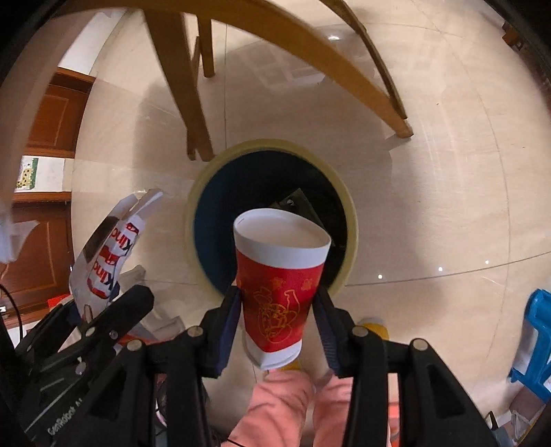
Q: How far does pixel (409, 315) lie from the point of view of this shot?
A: 407 mm.
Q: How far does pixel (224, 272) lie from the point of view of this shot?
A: 329 mm.
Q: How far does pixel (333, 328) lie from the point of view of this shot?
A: 82 mm.
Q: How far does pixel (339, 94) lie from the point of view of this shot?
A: 415 mm.
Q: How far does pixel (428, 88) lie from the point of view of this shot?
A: 330 mm.
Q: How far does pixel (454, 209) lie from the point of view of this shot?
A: 353 mm.
